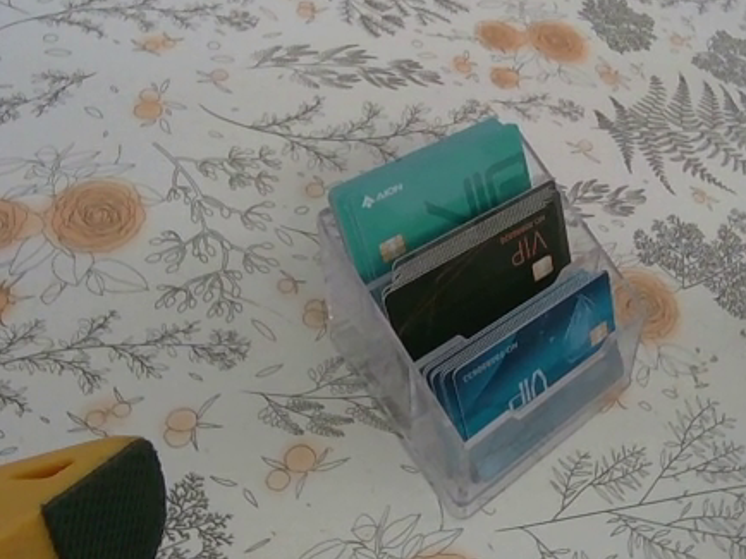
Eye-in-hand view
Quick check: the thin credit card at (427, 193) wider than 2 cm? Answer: yes
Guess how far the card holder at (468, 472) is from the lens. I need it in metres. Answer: Around 0.25 m.
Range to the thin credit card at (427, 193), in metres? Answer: I'd say 0.27 m.
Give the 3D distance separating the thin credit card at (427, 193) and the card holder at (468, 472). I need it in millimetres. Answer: Estimated: 107 mm.
